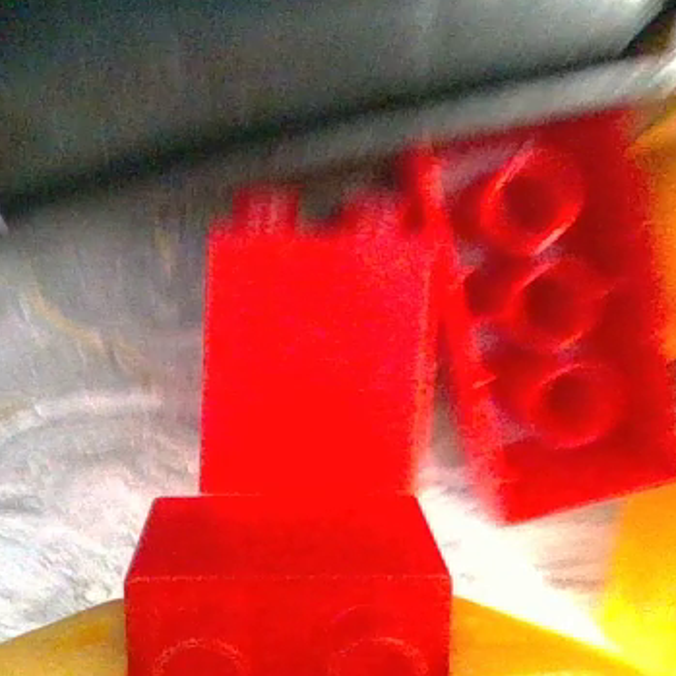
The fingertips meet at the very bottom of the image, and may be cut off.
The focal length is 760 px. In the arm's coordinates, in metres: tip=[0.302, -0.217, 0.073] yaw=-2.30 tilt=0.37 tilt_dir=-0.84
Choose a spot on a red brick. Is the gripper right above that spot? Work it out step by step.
Red brick: at (287, 659)
Going straight down, the gripper lands at: (283, 645)
Gap right in the image ≈ 0.000 m
Gap up in the image ≈ 0.008 m
Image right, in the arm's axes = (cos(yaw), sin(yaw)) = (cos(-2.30), sin(-2.30)) = (-0.666, -0.746)
Image up, in the arm's axes = (-sin(yaw), cos(yaw)) = (0.746, -0.666)
Move = gap right × image right + gap up × image up = 0.000 × (-0.666, -0.746) + 0.008 × (0.746, -0.666) = (0.006, -0.005) m
New position = tip + move = (0.302, -0.217) + (0.006, -0.005) = (0.308, -0.222) m
Distance to move = √(0.006² + (-0.005)²) = 0.008 m
Lined up (within 0.02 m)? 0.008 < 0.02, so yes
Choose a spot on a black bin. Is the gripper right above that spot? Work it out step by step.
Black bin: at (283, 28)
Going straight down, the gripper lands at: (283, 645)
Gap right in the image ≈ 0.001 m
Gap up in the image ≈ 0.074 m
Image right, in the arm's axes = (cos(yaw), sin(yaw)) = (cos(-2.30), sin(-2.30)) = (-0.666, -0.746)
Image up, in the arm's axes = (-sin(yaw), cos(yaw)) = (0.746, -0.666)
Move = gap right × image right + gap up × image up = 0.001 × (-0.666, -0.746) + 0.074 × (0.746, -0.666) = (0.055, -0.050) m
New position = tip + move = (0.302, -0.217) + (0.055, -0.050) = (0.357, -0.267) m
Distance to move = √(0.055² + (-0.050)²) = 0.074 m
Lined up (within 0.02 m)? 0.074 ≥ 0.02, so no
